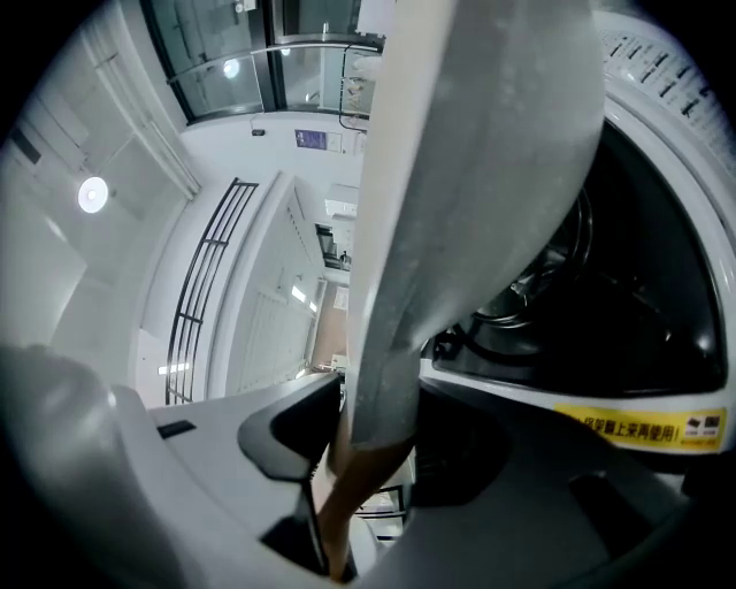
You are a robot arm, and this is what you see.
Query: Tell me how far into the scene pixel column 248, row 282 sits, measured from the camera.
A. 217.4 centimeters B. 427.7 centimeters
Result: A
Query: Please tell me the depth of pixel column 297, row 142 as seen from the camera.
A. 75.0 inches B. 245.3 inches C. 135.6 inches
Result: A
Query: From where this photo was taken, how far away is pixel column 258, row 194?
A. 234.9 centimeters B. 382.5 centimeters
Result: A
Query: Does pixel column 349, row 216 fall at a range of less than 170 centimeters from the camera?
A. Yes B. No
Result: B
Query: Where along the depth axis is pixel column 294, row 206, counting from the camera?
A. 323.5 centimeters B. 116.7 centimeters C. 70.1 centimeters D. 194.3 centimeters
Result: A
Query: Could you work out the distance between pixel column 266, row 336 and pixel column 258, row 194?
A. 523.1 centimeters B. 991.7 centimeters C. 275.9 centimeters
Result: C
